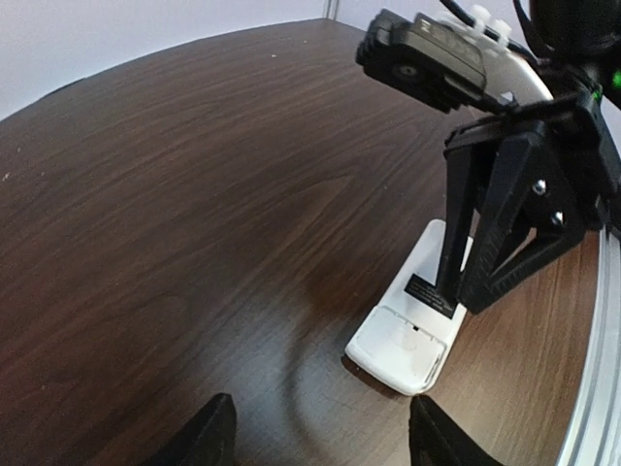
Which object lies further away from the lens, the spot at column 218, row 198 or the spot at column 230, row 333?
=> spot at column 218, row 198
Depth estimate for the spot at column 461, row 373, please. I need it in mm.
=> 188
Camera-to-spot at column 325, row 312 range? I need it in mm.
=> 204
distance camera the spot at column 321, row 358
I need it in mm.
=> 184
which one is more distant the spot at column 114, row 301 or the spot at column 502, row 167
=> spot at column 114, row 301
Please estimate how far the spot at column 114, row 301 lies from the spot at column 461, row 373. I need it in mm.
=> 231
